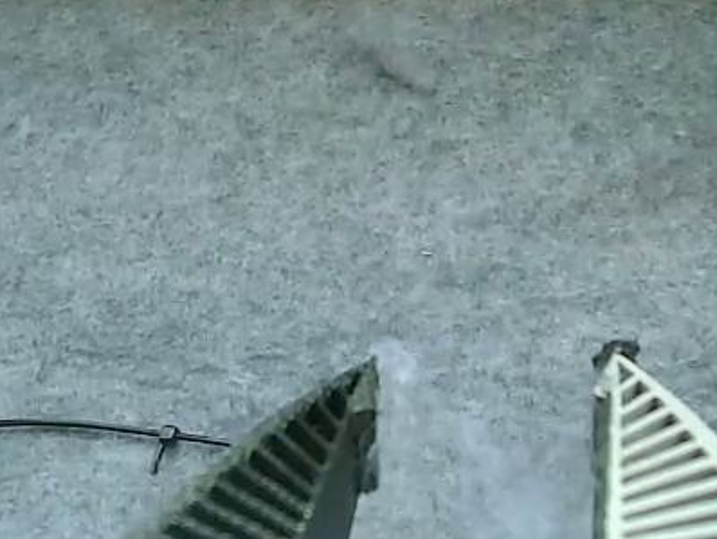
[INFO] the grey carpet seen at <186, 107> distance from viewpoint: 279 mm
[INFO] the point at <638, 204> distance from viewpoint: 239 mm
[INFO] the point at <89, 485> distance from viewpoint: 231 mm
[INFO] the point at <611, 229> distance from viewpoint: 237 mm
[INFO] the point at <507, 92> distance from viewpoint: 261 mm
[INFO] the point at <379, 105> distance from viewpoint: 267 mm
